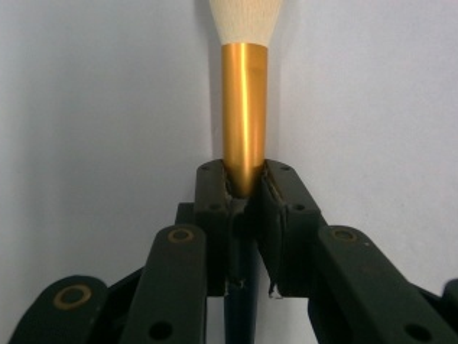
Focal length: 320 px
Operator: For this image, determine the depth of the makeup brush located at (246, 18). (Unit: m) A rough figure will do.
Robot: 0.08 meters
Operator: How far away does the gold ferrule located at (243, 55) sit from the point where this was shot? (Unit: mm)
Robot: 85 millimeters
